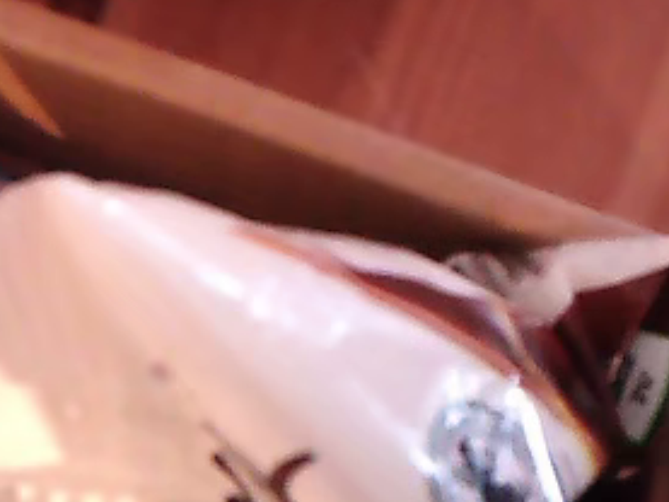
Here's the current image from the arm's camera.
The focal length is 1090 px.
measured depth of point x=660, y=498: 0.12 meters.
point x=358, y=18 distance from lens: 0.20 meters.
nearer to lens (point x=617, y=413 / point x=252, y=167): Point x=617, y=413.
